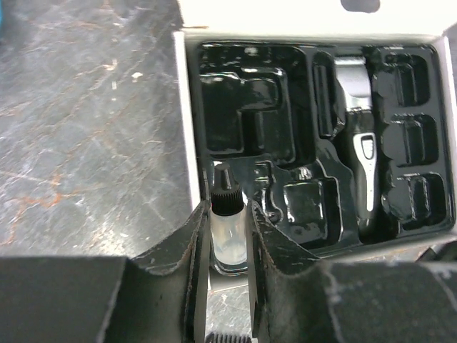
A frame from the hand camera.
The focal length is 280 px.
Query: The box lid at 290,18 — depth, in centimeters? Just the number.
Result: 23.6
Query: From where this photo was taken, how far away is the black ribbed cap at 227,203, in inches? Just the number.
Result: 5.2
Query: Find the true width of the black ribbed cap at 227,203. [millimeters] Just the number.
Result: 14
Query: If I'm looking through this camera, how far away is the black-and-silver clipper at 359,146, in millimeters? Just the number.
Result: 261
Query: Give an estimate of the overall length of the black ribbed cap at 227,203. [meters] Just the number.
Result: 0.025
